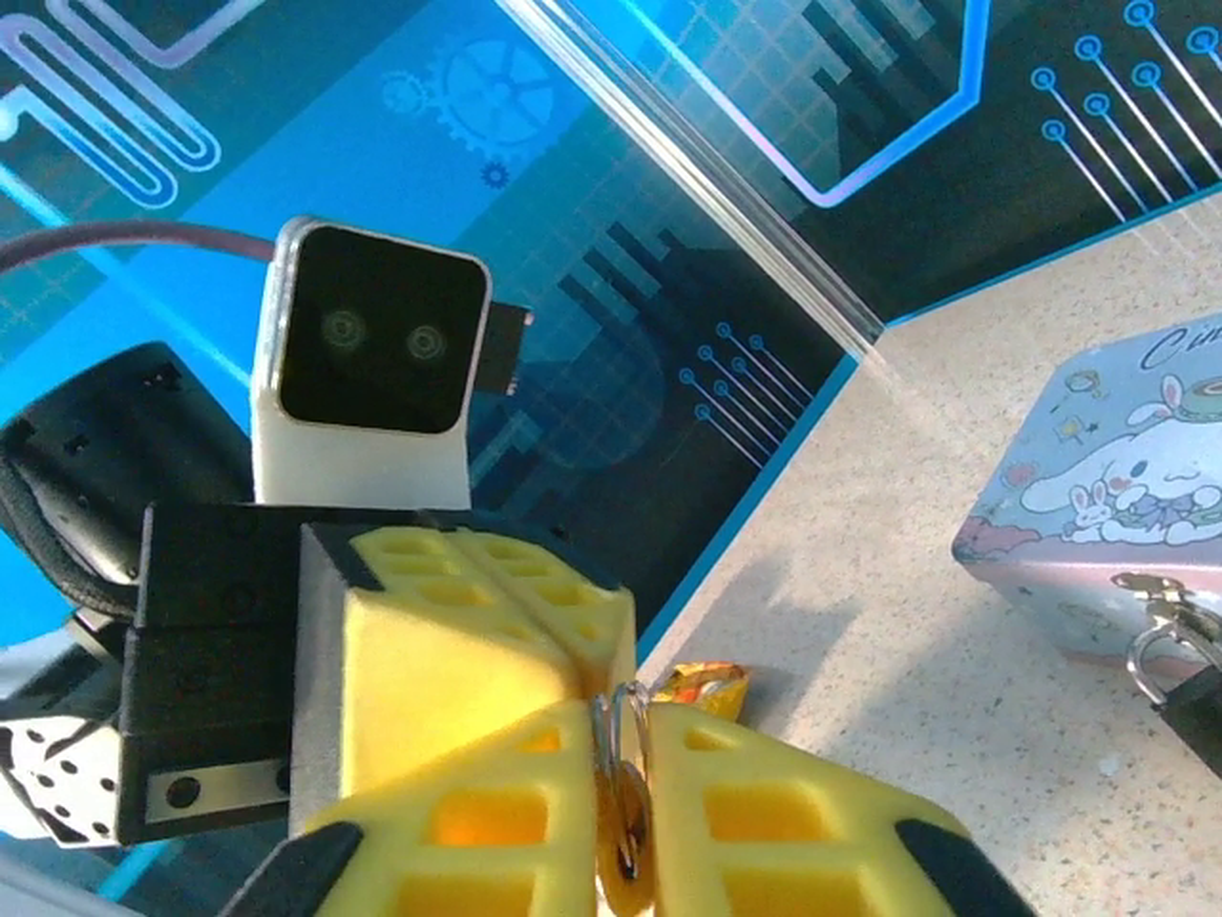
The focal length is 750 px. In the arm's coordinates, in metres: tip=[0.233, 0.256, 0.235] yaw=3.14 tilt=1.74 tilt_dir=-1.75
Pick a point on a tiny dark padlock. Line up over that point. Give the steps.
Tiny dark padlock: at (1190, 707)
Where the gripper would land: below the image
Gap right in the image ~ 0.074 m
Gap up in the image ~ 0.143 m
Image right, in the arm's axes = (cos(yaw), sin(yaw)) = (cos(3.14), sin(3.14)) = (-1.000, 0.002)
Image up, in the arm's axes = (-sin(yaw), cos(yaw)) = (-0.002, -1.000)
Move = gap right * image right + gap up * image up = 0.074 * (-1.000, 0.002) + 0.143 * (-0.002, -1.000) = (-0.074, -0.143) m
New position = tip + move = (0.233, 0.256) + (-0.074, -0.143) = (0.159, 0.113) m
Distance to move = sqrt((-0.074)**2 + (-0.143)**2) = 0.161 m
Already lined up (within 0.02 m)? 0.161 >= 0.02, so no
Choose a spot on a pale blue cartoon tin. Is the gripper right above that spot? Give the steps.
Pale blue cartoon tin: at (1104, 488)
Where the gripper would land: below the image
Gap right in the image ~ 0.115 m
Gap up in the image ~ 0.191 m
Image right, in the arm's axes = (cos(yaw), sin(yaw)) = (cos(3.14), sin(3.14)) = (-1.000, 0.002)
Image up, in the arm's axes = (-sin(yaw), cos(yaw)) = (-0.002, -1.000)
Move = gap right * image right + gap up * image up = 0.115 * (-1.000, 0.002) + 0.191 * (-0.002, -1.000) = (-0.115, -0.191) m
New position = tip + move = (0.233, 0.256) + (-0.115, -0.191) = (0.118, 0.065) m
Distance to move = sqrt((-0.115)**2 + (-0.191)**2) = 0.223 m
Lined up (within 0.02 m)? 0.223 >= 0.02, so no
